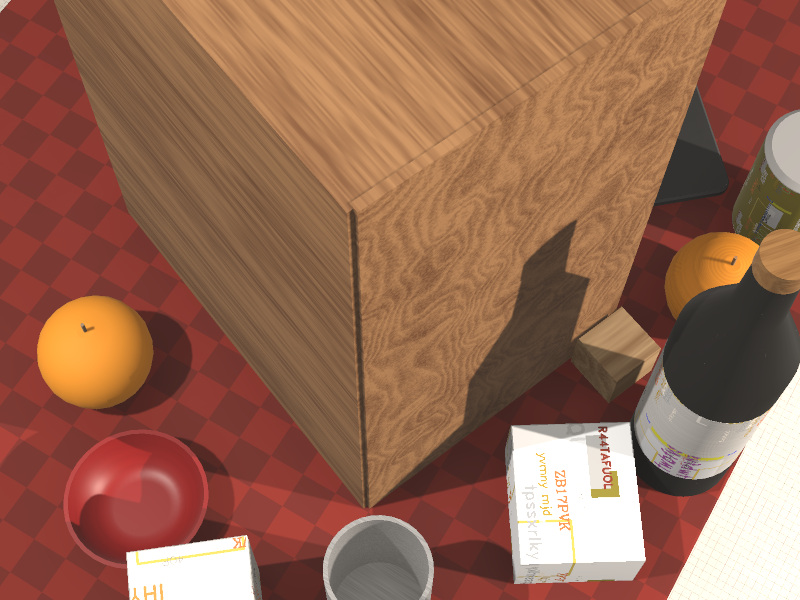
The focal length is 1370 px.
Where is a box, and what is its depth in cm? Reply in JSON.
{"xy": [573, 503], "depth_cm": 91.2}
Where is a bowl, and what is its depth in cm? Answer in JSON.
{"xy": [135, 496], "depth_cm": 96.4}
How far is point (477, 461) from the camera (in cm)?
98.1
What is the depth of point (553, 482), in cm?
91.8
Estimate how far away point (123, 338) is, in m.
0.946
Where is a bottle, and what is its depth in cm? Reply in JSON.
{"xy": [720, 373], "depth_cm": 79.3}
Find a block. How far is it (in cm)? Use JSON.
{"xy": [615, 354], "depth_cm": 97.2}
